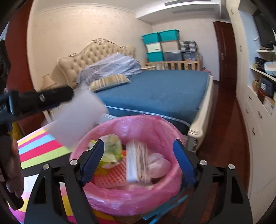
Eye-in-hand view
Operator: Please estimate how far the pink liner at pixel [151, 124] lies from the blue cover at pixel [164, 89]. Roughly is fine.
Robot: 689 millimetres
Operator: Please tell me the depth of the green-yellow wrapper at pixel [112, 150] as seen from the camera. Roughly is fine.
Robot: 225 millimetres
Operator: How far is pixel [124, 89] to the green-yellow wrapper at pixel [112, 150]? Roughly is fine.
Robot: 957 millimetres
Operator: The blue cover at pixel [164, 89] is how far from the camera? Roughly is fine.
Robot: 892 millimetres
Operator: Find the depth of the pink liner at pixel [151, 124]. Roughly is fine.
Robot: 272 millimetres
Operator: Depth estimate for pixel [124, 89], please. Roughly is fine.
Robot: 1114 millimetres
